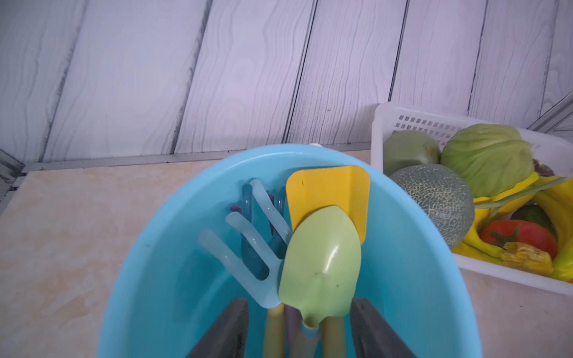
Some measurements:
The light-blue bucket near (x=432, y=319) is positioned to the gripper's right.
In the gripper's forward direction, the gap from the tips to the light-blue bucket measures 0.7 inches.
